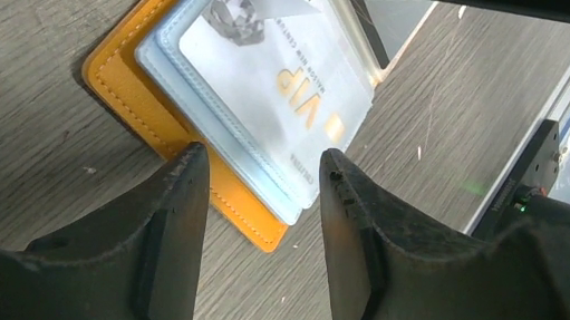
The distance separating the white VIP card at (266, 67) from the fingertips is 0.028 meters.
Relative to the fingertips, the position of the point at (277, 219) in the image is lower.
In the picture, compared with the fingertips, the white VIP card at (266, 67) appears higher.
